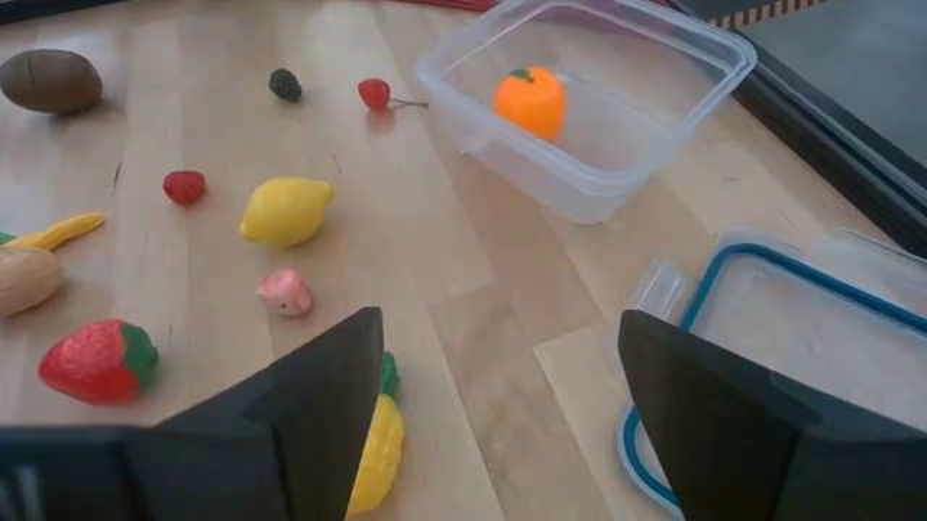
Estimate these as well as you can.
Input: Were both items moved onto the same ray from the camera without changing their distances, which would be the occluded one, the toy pineapple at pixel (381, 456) or the orange at pixel (529, 103)?
Output: The orange.
Input: Subtracting the camera distance of the orange at pixel (529, 103) from that of the toy pineapple, is the result negative or positive?
Output: Negative.
Input: Approaching the lemon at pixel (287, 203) to sweep it over to the orange at pixel (529, 103): come at it from the left or right, in camera terms?
Output: Left.
Input: If you crop this photo from the bottom edge upward, is the toy pineapple the last of the two to be cut away, compared with the orange at pixel (529, 103)?
Output: No.
Input: Printing this photo line by line beginning at the top, would the orange at pixel (529, 103) start printing later than the lemon?
Output: No.
